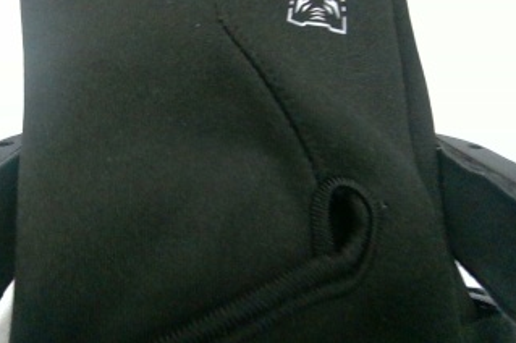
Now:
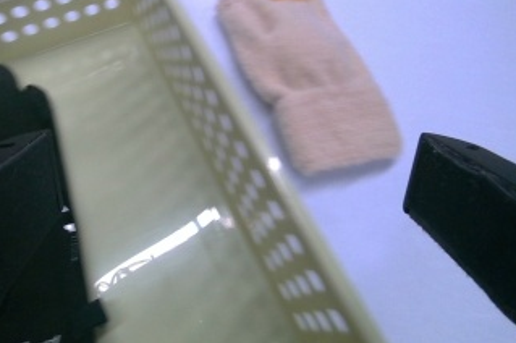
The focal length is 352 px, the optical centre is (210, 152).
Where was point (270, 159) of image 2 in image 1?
out of view
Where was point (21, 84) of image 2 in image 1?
out of view
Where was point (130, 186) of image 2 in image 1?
out of view
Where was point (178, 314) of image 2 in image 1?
out of view
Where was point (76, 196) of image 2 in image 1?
out of view
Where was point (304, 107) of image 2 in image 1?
out of view
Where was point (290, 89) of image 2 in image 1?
out of view
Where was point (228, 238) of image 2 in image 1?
out of view
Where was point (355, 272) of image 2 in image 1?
out of view
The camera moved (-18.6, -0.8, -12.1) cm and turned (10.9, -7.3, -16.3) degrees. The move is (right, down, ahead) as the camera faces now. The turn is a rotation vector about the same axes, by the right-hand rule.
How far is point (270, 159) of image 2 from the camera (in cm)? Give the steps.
In image 1: out of view, so can't triangulate
Depth by eye ≈ 13.7 cm
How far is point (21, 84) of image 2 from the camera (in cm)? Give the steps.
In image 1: out of view, so can't triangulate
Depth by eye ≈ 24.5 cm
